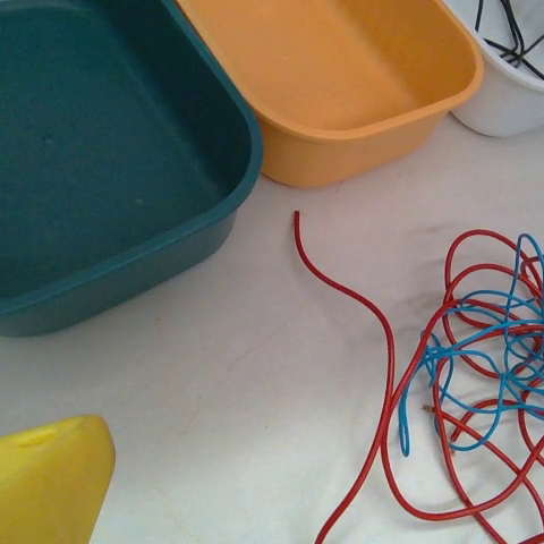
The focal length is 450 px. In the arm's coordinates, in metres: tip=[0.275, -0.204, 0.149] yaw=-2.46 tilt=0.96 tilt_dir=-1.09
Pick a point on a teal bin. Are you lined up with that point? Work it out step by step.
Teal bin: pixel (113, 147)
Spot straight below the gripper: (260, 474)
Gap right in the image ≈ -0.097 m
Gap up in the image ≈ 0.173 m
Image right, in the arm's axes = (cos(yaw), sin(yaw)) = (cos(-2.46), sin(-2.46)) = (-0.777, -0.630)
Image up, in the arm's axes = (-sin(yaw), cos(yaw)) = (0.630, -0.777)
Move = gap right * image right + gap up * image up = -0.097 * (-0.777, -0.630) + 0.173 * (0.630, -0.777) = (0.184, -0.073) m
Goal = tip + move = (0.275, -0.204) + (0.184, -0.073) = (0.459, -0.277) m
Length of the move = sqrt(0.184^2 + (-0.073)^2) = 0.198 m
Lined up (within 0.02 m)? 0.198 >= 0.02, so no
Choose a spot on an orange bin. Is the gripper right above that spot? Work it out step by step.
Orange bin: pixel (350, 82)
Spot straight below the gripper: (260, 474)
Gap right in the image ≈ 0.049 m
Gap up in the image ≈ 0.263 m
Image right, in the arm's axes = (cos(yaw), sin(yaw)) = (cos(-2.46), sin(-2.46)) = (-0.777, -0.630)
Image up, in the arm's axes = (-sin(yaw), cos(yaw)) = (0.630, -0.777)
Move = gap right * image right + gap up * image up = 0.049 * (-0.777, -0.630) + 0.263 * (0.630, -0.777) = (0.128, -0.235) m
Goal = tip + move = (0.275, -0.204) + (0.128, -0.235) = (0.403, -0.439) m
Length of the move = sqrt(0.128^2 + (-0.235)^2) = 0.268 m
Lined up (within 0.02 m)? 0.268 >= 0.02, so no
